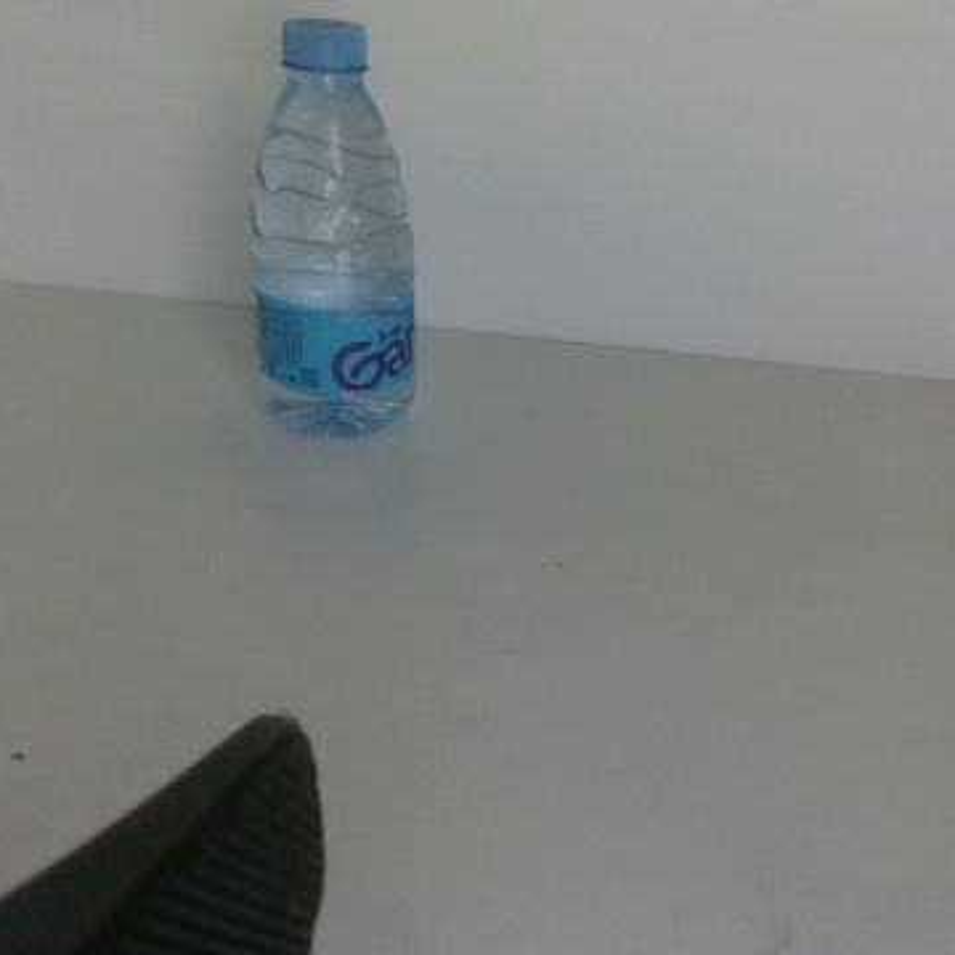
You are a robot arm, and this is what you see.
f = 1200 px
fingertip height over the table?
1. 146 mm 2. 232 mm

1.

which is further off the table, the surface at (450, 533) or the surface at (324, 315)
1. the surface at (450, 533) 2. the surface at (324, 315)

2.

